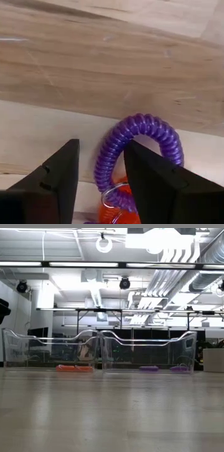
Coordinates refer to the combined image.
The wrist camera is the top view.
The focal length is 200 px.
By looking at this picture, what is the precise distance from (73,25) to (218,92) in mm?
72

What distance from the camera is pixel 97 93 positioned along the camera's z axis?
3.60 inches

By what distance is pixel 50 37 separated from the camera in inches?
2.94

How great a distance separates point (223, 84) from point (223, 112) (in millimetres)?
17

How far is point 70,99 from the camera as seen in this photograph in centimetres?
9.1

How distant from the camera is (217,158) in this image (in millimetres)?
128

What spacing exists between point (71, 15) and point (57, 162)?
54mm

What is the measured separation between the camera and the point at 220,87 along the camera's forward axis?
0.099 metres

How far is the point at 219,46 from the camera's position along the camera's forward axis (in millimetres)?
87

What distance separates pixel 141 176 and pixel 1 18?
81 millimetres

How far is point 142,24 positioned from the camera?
77mm

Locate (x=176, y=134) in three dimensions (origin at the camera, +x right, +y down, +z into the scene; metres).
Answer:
(0.032, 0.011, 0.107)

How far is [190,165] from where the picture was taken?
129 mm

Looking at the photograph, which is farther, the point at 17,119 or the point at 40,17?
the point at 17,119

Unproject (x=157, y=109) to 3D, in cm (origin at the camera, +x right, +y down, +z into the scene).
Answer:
(2.1, -0.1, 10.1)

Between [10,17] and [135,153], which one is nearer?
[10,17]

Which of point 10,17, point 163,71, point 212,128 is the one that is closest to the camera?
point 10,17
